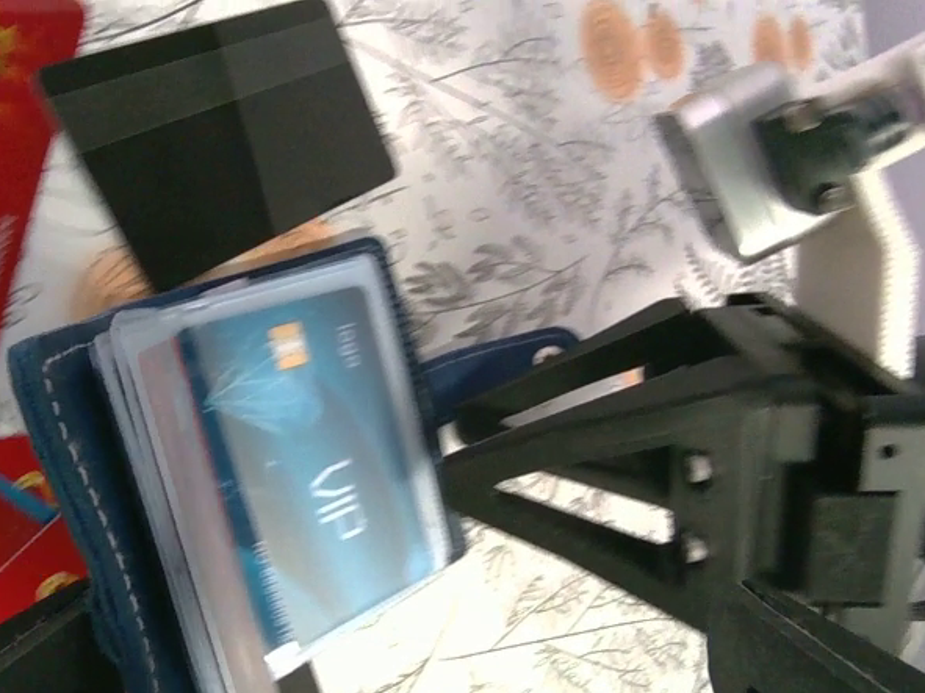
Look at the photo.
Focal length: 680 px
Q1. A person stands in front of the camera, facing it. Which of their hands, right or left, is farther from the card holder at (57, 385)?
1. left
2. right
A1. 1. left

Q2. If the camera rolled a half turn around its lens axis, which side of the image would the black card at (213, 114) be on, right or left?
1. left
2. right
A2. 2. right

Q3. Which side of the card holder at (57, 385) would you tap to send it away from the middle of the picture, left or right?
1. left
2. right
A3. 2. right

